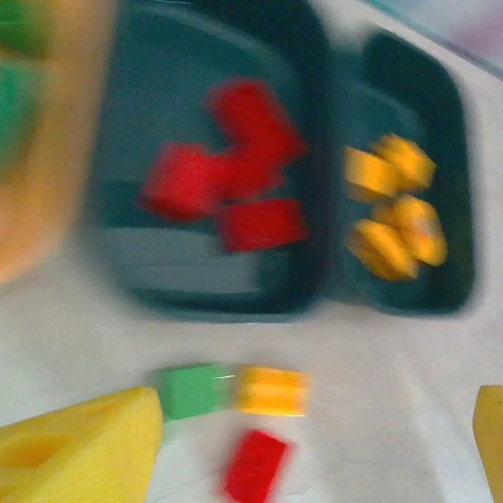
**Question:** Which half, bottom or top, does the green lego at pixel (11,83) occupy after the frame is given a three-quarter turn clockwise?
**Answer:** bottom

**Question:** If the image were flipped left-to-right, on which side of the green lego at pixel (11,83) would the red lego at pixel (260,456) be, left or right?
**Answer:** left

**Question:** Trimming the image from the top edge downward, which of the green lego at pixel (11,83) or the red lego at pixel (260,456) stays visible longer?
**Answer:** the red lego

